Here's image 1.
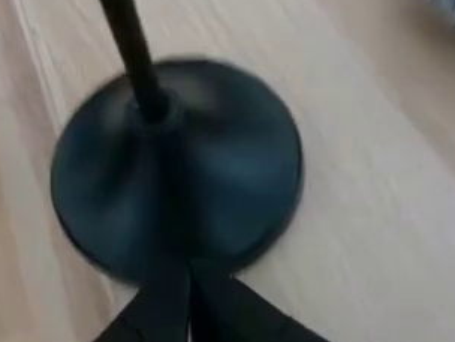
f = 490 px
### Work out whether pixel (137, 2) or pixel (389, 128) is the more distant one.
pixel (137, 2)

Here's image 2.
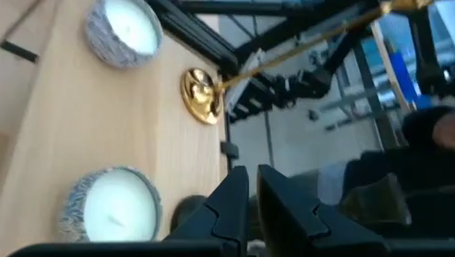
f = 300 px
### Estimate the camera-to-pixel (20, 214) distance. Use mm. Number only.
168

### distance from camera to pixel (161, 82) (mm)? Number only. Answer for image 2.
298

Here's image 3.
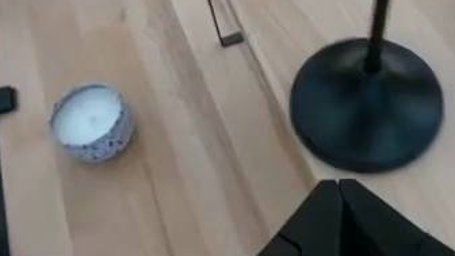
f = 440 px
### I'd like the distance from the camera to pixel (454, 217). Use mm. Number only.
159

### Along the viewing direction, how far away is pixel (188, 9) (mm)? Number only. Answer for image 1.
368

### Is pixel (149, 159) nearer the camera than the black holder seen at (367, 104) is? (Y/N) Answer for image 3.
N

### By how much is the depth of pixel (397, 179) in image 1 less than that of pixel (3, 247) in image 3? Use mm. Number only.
67

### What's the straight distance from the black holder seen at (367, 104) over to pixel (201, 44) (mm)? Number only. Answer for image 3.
274

